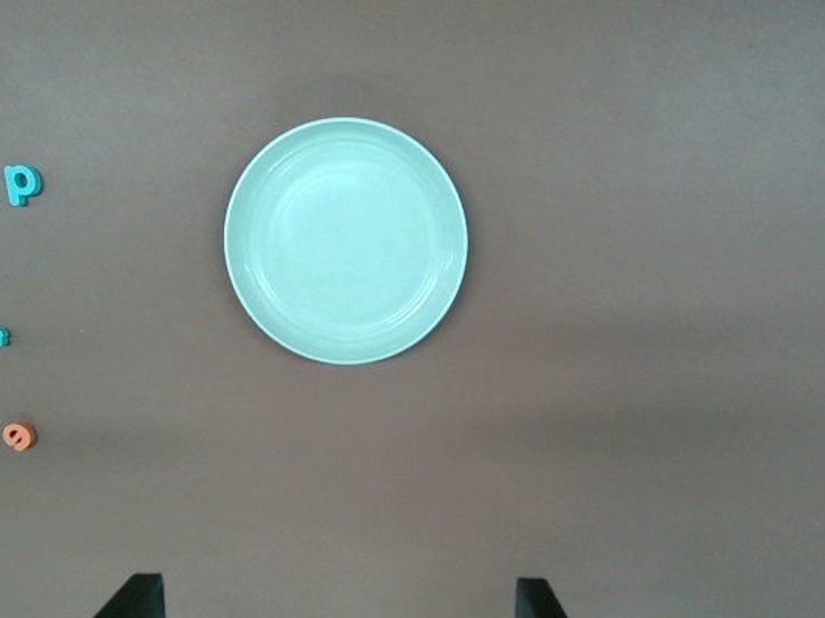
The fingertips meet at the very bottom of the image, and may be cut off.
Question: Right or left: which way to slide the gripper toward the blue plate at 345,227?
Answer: left

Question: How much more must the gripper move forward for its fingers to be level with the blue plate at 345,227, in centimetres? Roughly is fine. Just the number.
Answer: 36

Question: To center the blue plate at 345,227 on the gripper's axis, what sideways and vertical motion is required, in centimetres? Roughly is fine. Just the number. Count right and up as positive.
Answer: -2, 14

